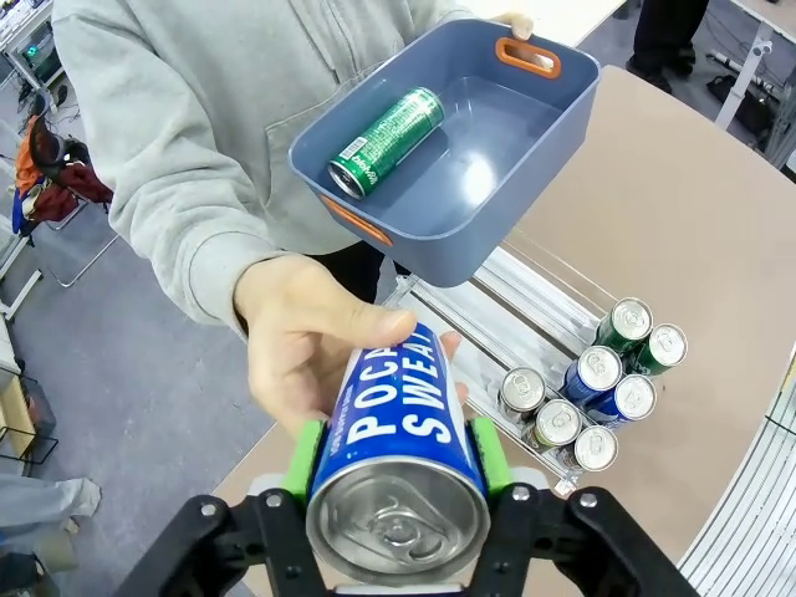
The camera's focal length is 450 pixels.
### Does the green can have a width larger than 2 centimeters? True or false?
True

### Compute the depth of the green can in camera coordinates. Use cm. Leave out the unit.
42.7

